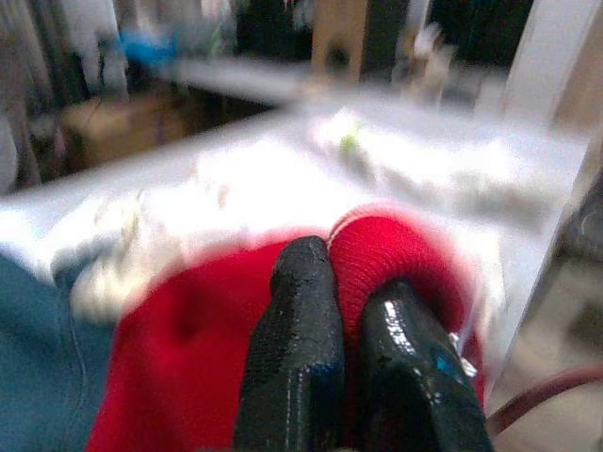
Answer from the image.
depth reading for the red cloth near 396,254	2.7in.
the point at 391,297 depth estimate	2.6in.
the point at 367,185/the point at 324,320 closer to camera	The point at 324,320.
